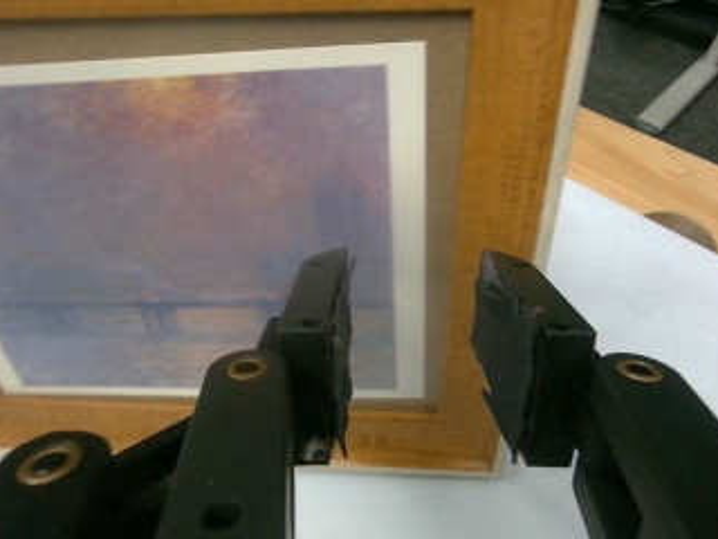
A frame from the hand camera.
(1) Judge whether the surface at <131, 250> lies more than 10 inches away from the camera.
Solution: no
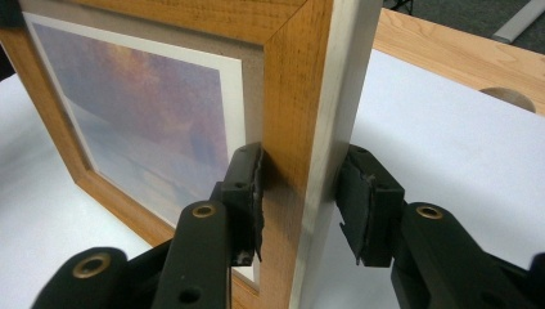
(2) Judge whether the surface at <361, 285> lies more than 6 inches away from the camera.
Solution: yes
